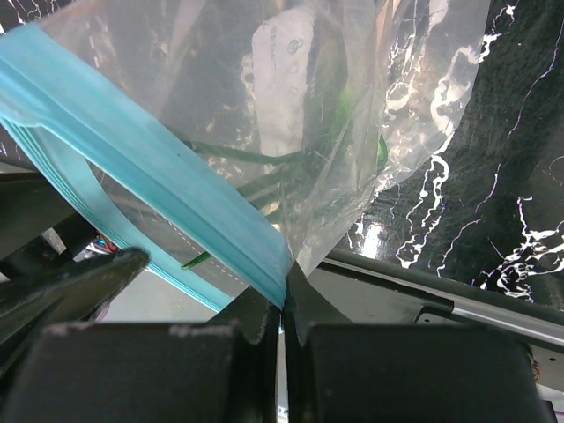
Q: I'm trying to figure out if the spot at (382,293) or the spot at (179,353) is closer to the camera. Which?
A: spot at (179,353)
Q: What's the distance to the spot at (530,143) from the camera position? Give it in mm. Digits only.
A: 274
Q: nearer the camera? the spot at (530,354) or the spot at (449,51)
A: spot at (449,51)
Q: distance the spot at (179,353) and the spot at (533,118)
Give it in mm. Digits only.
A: 318
